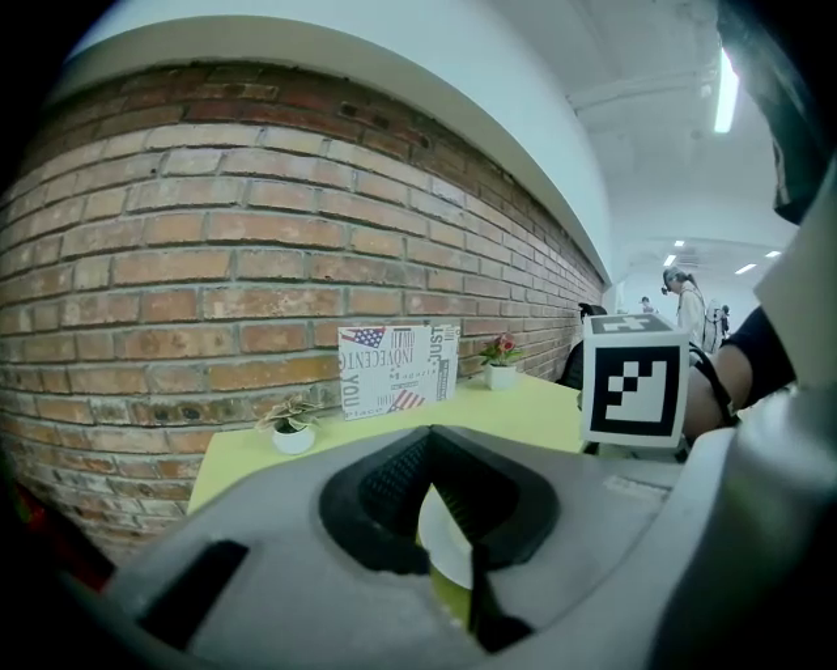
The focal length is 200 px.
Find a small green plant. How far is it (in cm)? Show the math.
Position in the image: (501, 352)
Opposite edges: (483, 364), (515, 344)
Size in the image = √((515 − 483)² + (364 − 344)²) = 38 px
Actual size ≈ 9.8 cm
Distance = focal length × actual size ÷ size in the image = 200 × 9.8 ÷ 38 = 51.6 cm
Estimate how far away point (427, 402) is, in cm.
41.9
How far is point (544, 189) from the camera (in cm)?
56.9
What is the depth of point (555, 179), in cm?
52.7
